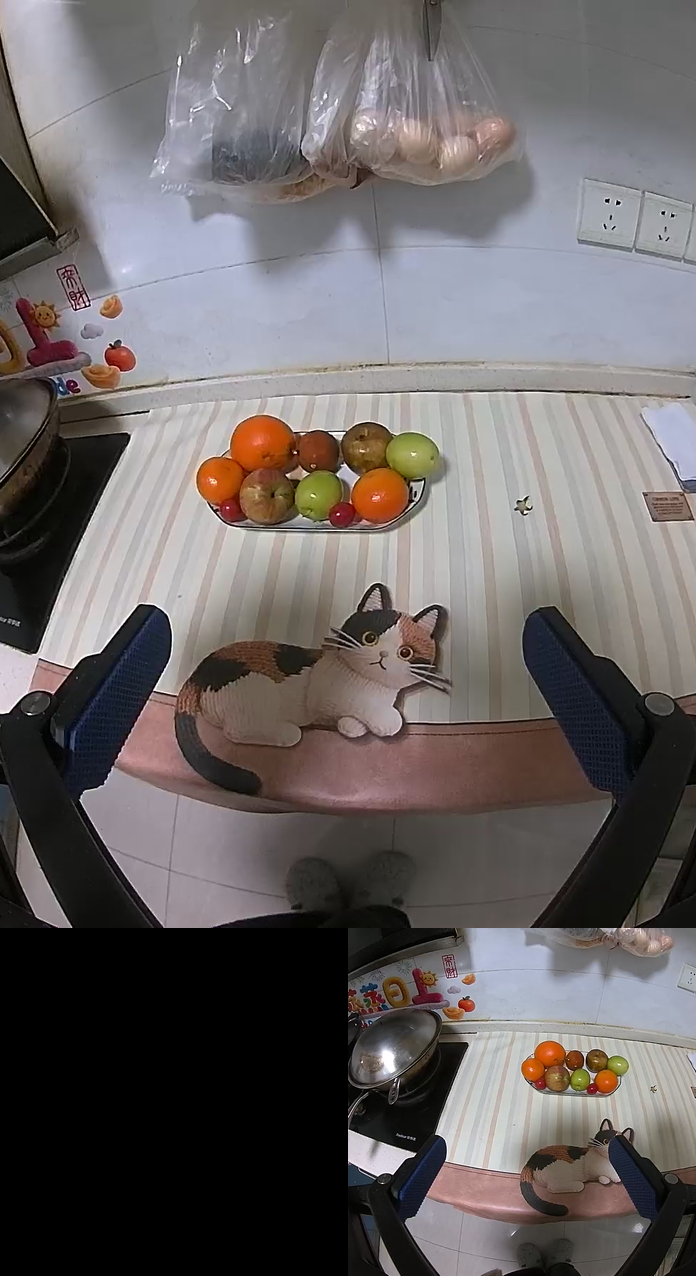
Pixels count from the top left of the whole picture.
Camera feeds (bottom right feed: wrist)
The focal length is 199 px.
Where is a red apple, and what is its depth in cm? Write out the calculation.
Pixel: (556, 1078)
Opposite edges: (557, 1066), (557, 1092)
Span in the image = 1092 - 1066 = 26 px
Real span ≈ 6.4 cm
Depth = focal length · real span / span in the image = 199 · 6.4 / 26 = 49.0 cm
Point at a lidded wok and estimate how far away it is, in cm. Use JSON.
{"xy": [394, 1050], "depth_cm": 40.0}
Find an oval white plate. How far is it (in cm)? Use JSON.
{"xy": [618, 1086], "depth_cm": 51.4}
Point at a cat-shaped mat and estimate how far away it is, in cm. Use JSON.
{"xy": [573, 1166], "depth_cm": 40.0}
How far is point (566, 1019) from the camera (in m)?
0.650
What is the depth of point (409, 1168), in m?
0.070
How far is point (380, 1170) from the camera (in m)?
0.384
